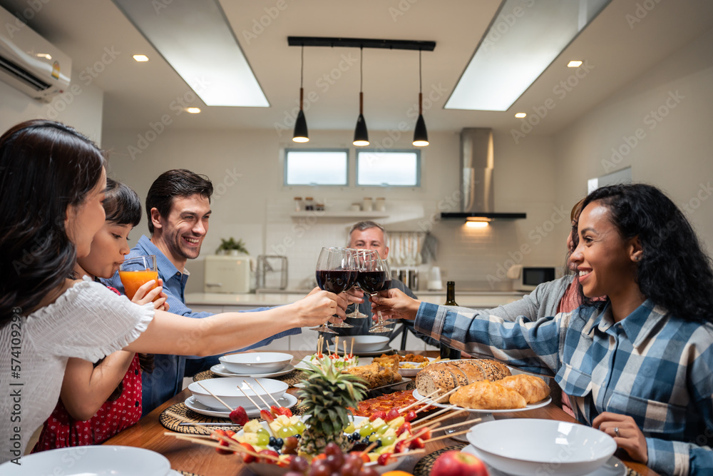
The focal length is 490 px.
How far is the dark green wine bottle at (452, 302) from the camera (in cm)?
199.4
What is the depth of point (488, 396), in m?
1.098
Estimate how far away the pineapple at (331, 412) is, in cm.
81.0
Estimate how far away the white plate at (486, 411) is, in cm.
111.7
